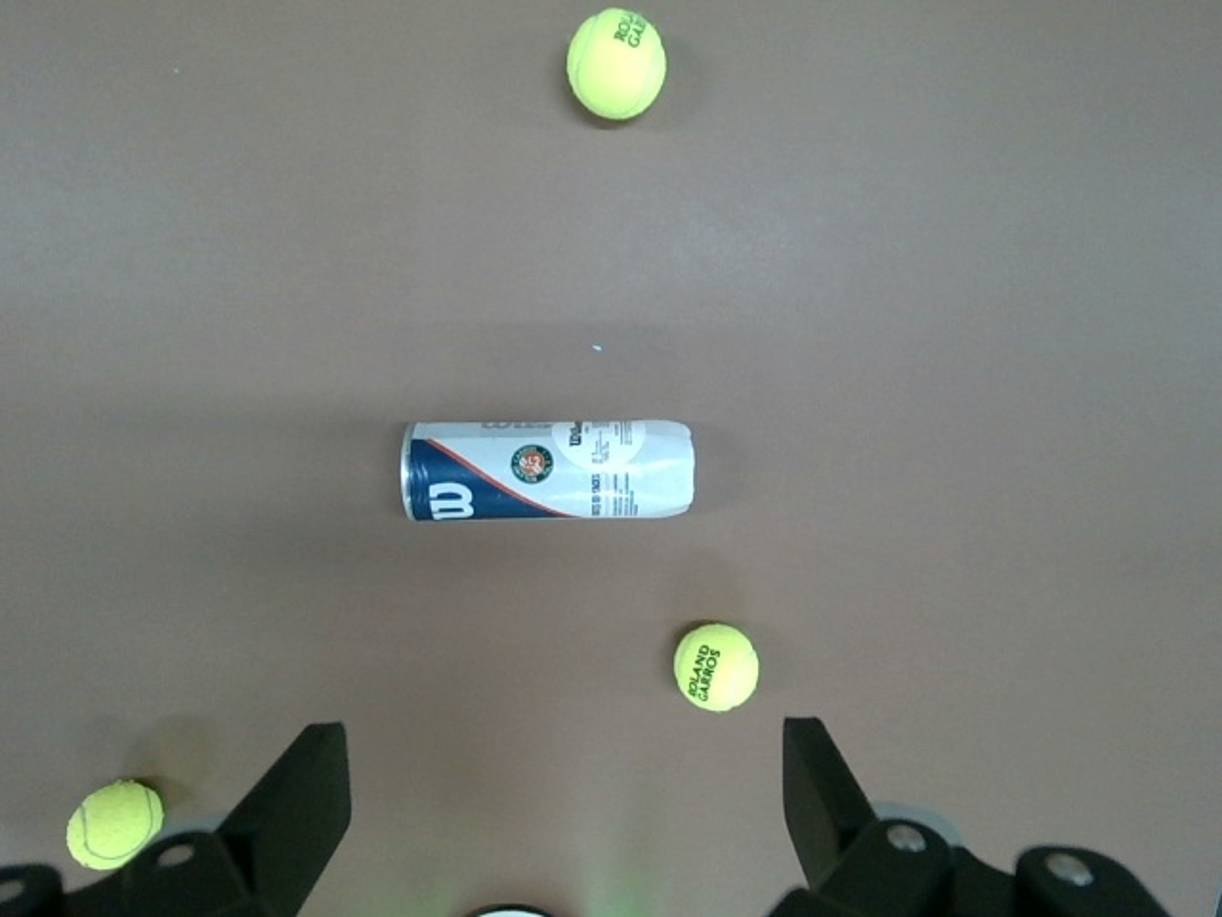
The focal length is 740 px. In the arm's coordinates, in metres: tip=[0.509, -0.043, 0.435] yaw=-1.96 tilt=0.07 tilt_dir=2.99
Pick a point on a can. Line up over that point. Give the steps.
Can: pixel (566, 469)
Spot straight below the gripper: (586, 451)
Gap right in the image ≈ -0.016 m
Gap up in the image ≈ -0.012 m
Image right, in the arm's axes = (cos(yaw), sin(yaw)) = (cos(-1.96), sin(-1.96)) = (-0.379, -0.925)
Image up, in the arm's axes = (-sin(yaw), cos(yaw)) = (0.925, -0.379)
Move = gap right * image right + gap up * image up = -0.016 * (-0.379, -0.925) + (-0.012) * (0.925, -0.379) = (-0.005, 0.019) m
Target = tip + move = (0.509, -0.043) + (-0.005, 0.019) = (0.504, -0.024) m
Length of the move = sqrt((-0.005)^2 + 0.019^2) = 0.01965 m
Lined up already (within 0.02 m)? 0.01965 < 0.02, so yes
